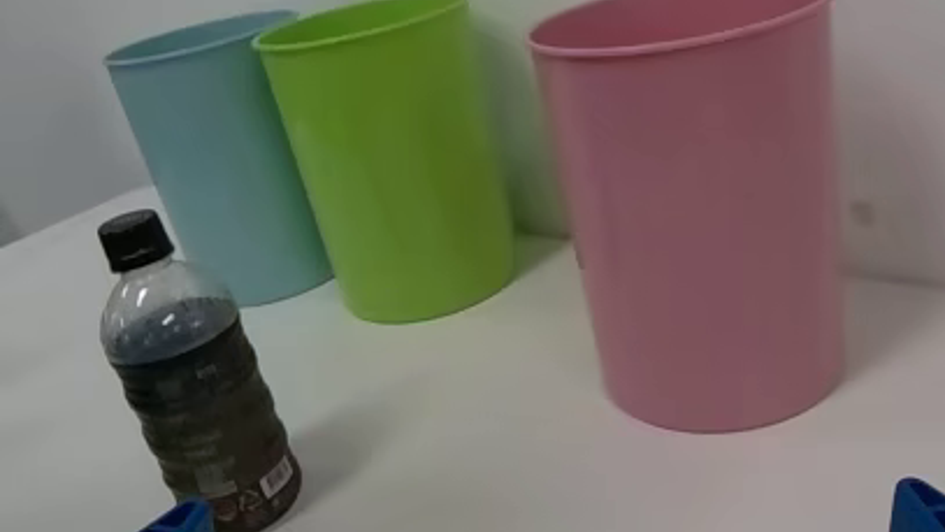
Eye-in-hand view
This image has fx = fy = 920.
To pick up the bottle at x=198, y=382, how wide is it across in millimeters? 66 mm wide.
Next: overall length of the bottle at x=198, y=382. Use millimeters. Around 187 mm long.
